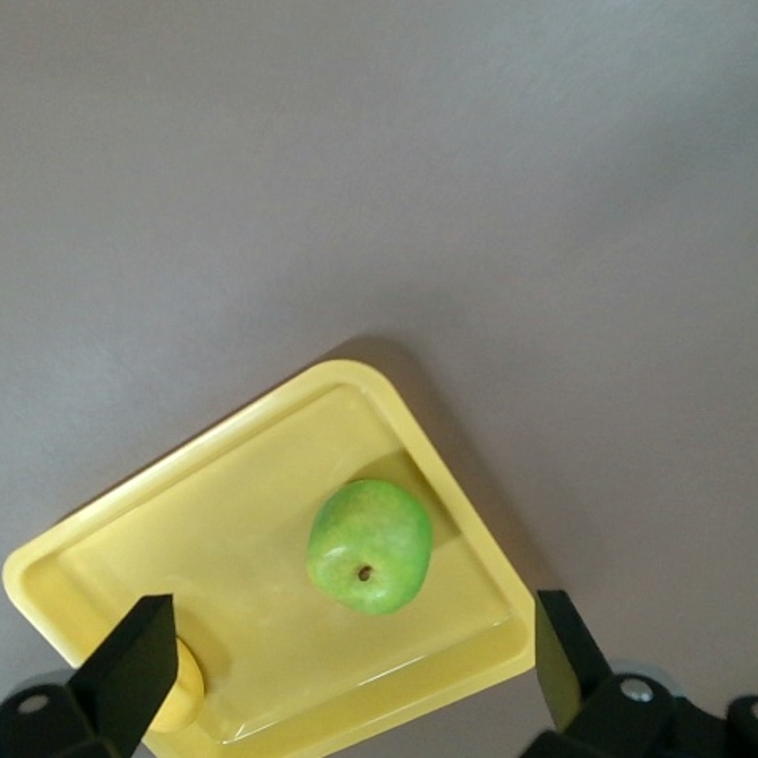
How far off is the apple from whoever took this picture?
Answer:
35.8 cm.
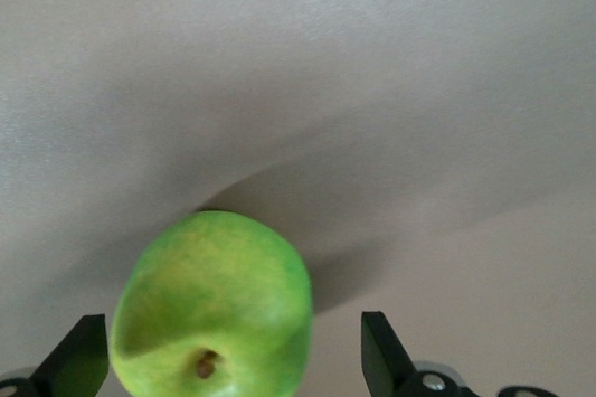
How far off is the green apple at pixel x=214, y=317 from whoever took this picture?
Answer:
14.3 cm.
